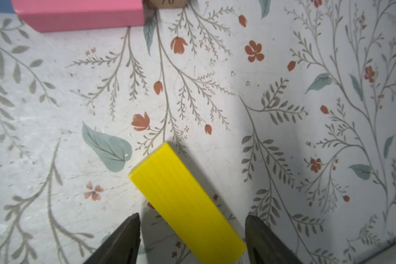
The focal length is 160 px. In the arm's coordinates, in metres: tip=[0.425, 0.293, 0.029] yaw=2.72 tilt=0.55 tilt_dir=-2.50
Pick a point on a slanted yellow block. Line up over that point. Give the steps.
Slanted yellow block: at (186, 206)
Going straight down, the gripper lands at: (194, 221)
Gap right in the picture ≈ -0.005 m
Gap up in the picture ≈ 0.010 m
Picture right, in the arm's axes = (cos(yaw), sin(yaw)) = (cos(2.72), sin(2.72)) = (-0.912, 0.409)
Picture up, in the arm's axes = (-sin(yaw), cos(yaw)) = (-0.409, -0.912)
Move = gap right × picture right + gap up × picture up = -0.005 × (-0.912, 0.409) + 0.010 × (-0.409, -0.912) = (0.000, -0.011) m
Target = tip + move = (0.425, 0.293) + (0.000, -0.011) = (0.425, 0.282) m
Distance to move = √(0.000² + (-0.011)²) = 0.011 m
Lined up before the move (within 0.02 m)? 0.011 < 0.02, so yes
